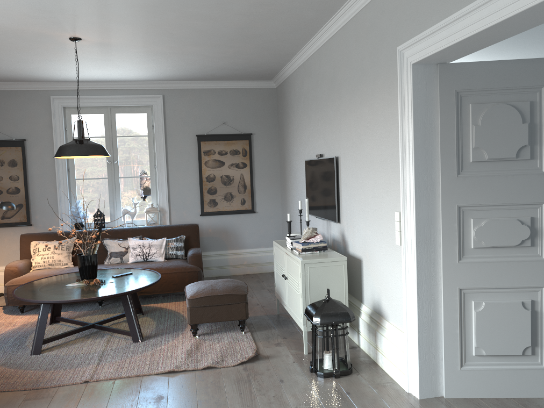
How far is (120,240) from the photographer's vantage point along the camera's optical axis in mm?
5780

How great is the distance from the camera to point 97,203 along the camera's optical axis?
6501 mm

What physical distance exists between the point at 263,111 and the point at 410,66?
409 cm

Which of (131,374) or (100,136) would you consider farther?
(100,136)

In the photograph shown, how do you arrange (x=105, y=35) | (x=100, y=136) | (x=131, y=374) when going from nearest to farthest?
(x=131, y=374) → (x=105, y=35) → (x=100, y=136)

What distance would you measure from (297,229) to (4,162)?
153 inches

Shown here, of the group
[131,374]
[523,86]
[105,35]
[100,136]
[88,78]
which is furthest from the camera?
[100,136]

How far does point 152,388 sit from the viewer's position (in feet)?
10.8

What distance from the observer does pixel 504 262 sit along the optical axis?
2.91 metres

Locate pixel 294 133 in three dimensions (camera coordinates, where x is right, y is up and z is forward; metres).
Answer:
(0.28, 0.88, 5.91)

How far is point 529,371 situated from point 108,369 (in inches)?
115

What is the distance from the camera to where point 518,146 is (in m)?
2.84

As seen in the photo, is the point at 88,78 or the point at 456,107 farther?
the point at 88,78

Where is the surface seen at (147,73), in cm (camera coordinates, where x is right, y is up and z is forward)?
(-155, 162, 592)

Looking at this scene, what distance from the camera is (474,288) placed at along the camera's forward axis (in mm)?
2936

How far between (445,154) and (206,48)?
2917mm

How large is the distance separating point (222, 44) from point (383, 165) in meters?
2.30

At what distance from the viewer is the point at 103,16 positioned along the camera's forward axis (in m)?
3.76

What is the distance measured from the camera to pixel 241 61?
17.9ft

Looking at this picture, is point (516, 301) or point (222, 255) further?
point (222, 255)

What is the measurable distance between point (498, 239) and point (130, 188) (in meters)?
4.98

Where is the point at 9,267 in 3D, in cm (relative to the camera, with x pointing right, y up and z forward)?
(-288, -70, 525)

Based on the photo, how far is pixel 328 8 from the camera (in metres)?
3.81
